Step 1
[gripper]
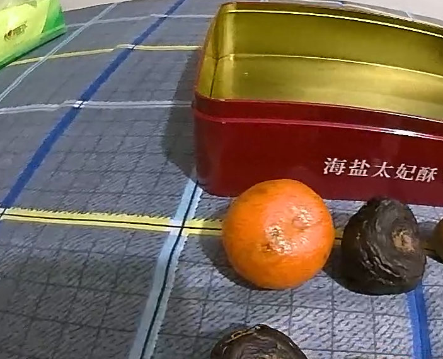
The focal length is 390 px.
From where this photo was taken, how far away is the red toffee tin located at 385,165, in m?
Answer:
0.165 metres
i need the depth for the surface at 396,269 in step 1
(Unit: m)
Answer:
0.128 metres
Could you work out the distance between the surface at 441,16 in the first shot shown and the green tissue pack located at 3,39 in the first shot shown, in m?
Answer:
0.680 metres
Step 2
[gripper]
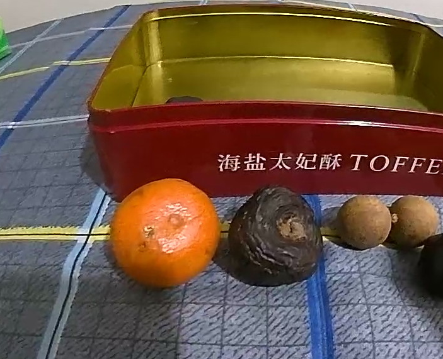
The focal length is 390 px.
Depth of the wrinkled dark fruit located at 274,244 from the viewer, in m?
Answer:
0.136 metres
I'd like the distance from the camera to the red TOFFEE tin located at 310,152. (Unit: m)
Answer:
0.172 metres
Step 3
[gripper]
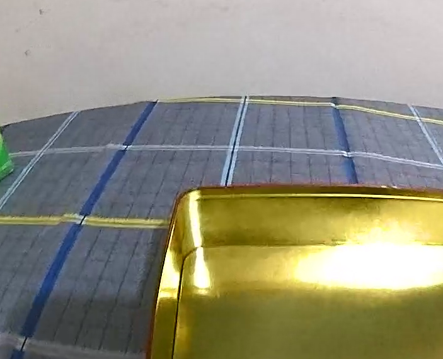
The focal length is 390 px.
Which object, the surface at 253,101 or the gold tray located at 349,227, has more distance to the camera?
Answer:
The surface at 253,101
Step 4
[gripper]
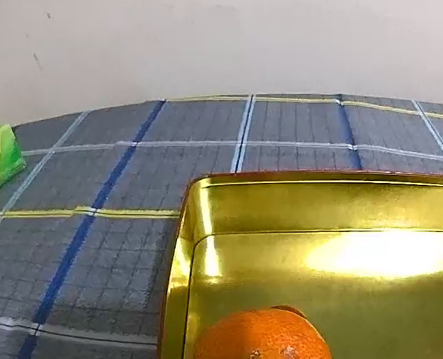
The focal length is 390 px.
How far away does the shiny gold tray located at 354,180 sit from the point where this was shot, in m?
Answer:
0.227 metres
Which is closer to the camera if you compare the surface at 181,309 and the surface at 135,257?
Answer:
The surface at 181,309
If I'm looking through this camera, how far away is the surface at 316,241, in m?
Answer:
0.244 metres
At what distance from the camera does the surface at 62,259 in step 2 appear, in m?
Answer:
0.163 metres
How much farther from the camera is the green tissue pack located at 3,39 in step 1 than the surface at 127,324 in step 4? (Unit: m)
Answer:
0.150 metres
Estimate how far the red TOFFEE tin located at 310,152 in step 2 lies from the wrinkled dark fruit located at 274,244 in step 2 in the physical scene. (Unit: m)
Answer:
0.055 metres
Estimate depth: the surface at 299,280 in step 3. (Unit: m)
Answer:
0.222 metres
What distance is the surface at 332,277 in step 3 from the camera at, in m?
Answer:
0.222 metres
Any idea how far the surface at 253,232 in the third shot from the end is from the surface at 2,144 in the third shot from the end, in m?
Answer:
0.208 metres
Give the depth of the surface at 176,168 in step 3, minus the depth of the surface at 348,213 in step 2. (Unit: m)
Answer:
0.183 metres
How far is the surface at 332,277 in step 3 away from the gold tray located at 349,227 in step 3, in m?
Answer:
0.035 metres
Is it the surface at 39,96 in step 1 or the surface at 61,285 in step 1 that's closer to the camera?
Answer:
The surface at 61,285 in step 1
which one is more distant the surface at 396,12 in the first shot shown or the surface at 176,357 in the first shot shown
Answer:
The surface at 396,12 in the first shot shown
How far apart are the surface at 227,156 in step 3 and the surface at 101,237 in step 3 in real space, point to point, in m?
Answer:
0.135 metres
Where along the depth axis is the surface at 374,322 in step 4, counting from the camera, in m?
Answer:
0.189 metres
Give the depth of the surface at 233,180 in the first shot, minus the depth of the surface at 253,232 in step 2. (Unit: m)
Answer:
0.043 metres
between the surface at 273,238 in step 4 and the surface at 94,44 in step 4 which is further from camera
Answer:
The surface at 94,44 in step 4
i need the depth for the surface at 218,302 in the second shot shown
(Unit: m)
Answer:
0.142 metres
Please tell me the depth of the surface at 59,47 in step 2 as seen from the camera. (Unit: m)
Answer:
0.401 metres
